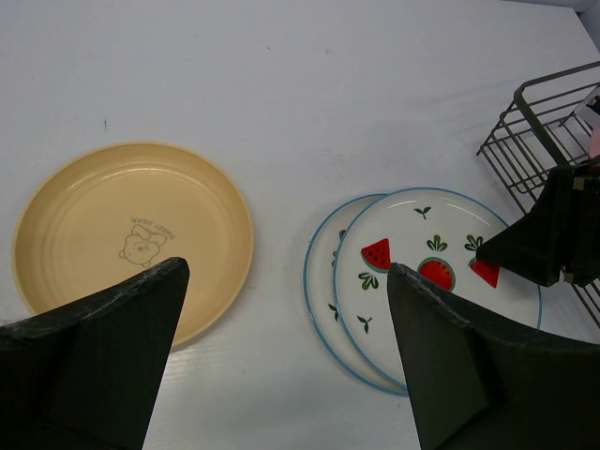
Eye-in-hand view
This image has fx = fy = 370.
Q1. Distance between the surface at (146, 25) and the surface at (476, 322) please
[m] Number only.
A1. 0.503

Q2. Report the depth value at the surface at (416, 235). [m] Number only.
A2. 0.390

Q3. So how far away from us is the surface at (378, 201) in this picture? [m] Number only.
A3. 0.395

